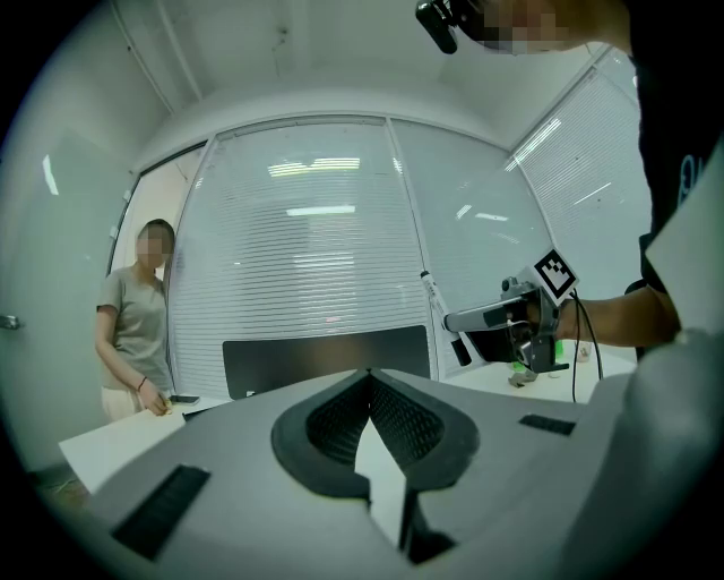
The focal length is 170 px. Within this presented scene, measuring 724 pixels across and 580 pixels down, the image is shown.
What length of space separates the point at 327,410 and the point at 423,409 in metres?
0.041

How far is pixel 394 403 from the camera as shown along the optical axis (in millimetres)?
78

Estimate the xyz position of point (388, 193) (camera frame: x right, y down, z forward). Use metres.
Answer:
(0.119, -0.464, 0.786)

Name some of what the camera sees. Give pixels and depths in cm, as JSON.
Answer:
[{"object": "marker", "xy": [438, 309], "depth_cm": 22.9}]

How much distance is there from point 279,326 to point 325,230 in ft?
1.443

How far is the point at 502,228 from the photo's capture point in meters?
0.842

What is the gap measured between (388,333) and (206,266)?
849mm

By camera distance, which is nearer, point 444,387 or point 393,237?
point 444,387

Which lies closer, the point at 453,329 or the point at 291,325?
the point at 453,329

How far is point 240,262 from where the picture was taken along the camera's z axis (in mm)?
638

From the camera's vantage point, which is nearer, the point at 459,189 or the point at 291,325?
the point at 291,325

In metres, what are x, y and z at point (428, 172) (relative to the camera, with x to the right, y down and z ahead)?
(0.364, -0.650, 0.841)

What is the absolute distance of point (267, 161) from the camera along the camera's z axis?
2.476 ft

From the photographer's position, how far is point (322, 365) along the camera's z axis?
57.0 cm

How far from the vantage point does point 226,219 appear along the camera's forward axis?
0.666 metres

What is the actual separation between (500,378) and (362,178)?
108.7cm

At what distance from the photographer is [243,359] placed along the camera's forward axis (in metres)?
0.533

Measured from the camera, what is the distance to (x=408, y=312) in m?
0.685
